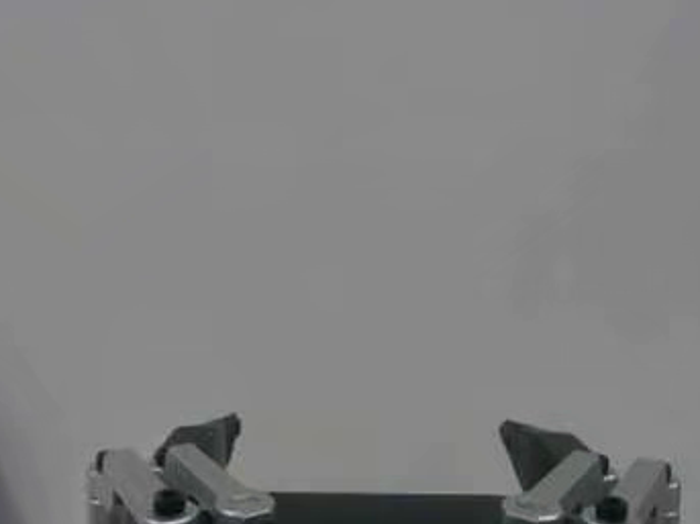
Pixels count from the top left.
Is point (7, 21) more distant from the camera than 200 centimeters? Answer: No
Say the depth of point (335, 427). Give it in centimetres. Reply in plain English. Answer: It's 72 centimeters away.
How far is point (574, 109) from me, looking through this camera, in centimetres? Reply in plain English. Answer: I'd estimate 67 centimeters.
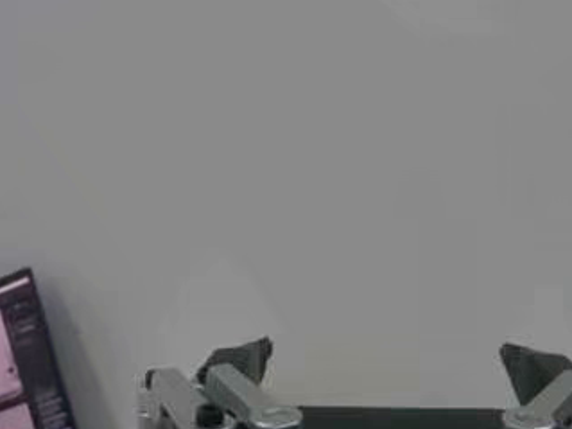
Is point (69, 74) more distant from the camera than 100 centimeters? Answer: No
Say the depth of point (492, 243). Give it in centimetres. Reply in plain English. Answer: It's 67 centimeters away.
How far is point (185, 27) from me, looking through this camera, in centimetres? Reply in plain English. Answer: I'd estimate 78 centimeters.
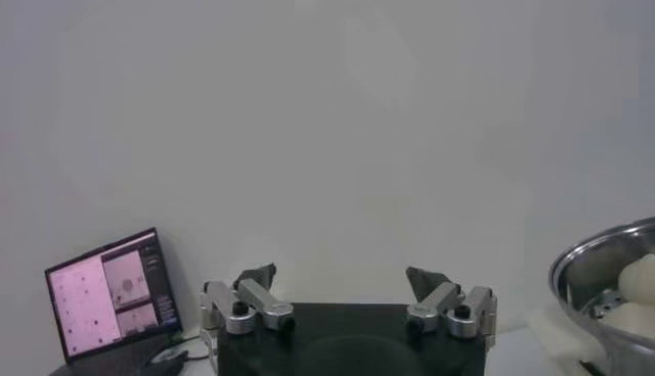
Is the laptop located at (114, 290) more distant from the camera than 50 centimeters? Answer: Yes
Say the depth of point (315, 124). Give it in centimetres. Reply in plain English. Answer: It's 73 centimeters away.
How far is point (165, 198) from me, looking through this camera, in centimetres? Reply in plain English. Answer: I'd estimate 84 centimeters.
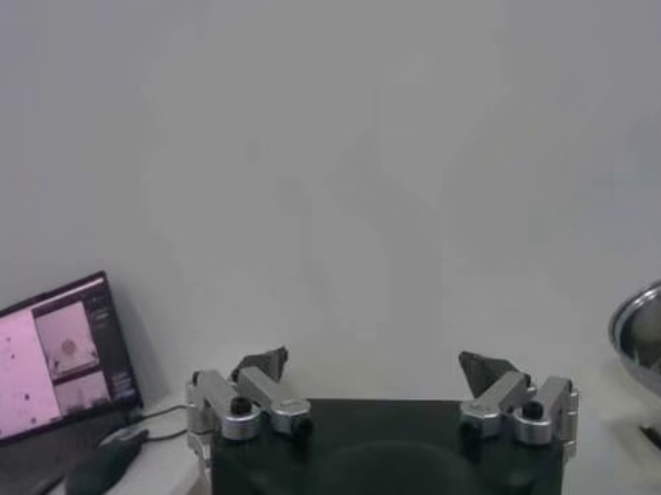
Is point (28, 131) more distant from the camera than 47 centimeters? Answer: Yes
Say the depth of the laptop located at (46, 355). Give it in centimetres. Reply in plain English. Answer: It's 87 centimeters away.
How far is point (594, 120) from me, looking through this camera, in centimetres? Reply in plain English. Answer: I'd estimate 61 centimeters.
